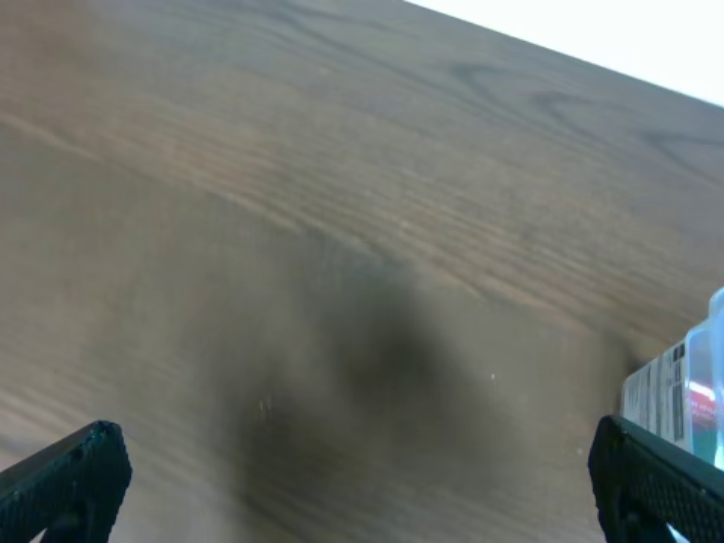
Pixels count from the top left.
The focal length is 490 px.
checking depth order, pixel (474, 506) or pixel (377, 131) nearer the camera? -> pixel (474, 506)
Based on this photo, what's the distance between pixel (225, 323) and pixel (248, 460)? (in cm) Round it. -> 8 cm
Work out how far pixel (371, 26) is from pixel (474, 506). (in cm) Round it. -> 45 cm
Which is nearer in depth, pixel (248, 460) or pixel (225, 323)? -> pixel (248, 460)
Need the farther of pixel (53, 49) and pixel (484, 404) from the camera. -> pixel (53, 49)
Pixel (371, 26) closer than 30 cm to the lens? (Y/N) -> N
